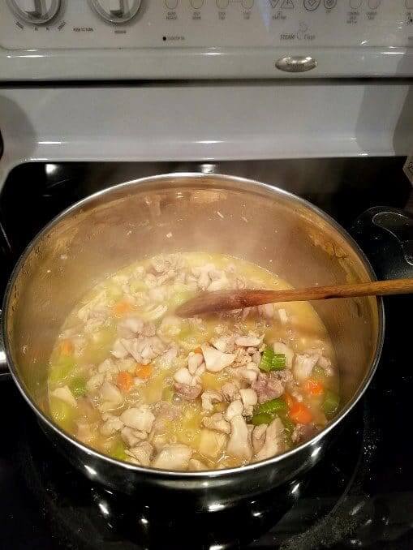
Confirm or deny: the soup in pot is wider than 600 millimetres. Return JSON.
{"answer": false}
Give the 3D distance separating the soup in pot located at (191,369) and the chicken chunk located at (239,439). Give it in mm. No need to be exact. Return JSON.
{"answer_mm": 85}
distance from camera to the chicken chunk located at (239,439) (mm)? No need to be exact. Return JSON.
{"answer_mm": 576}
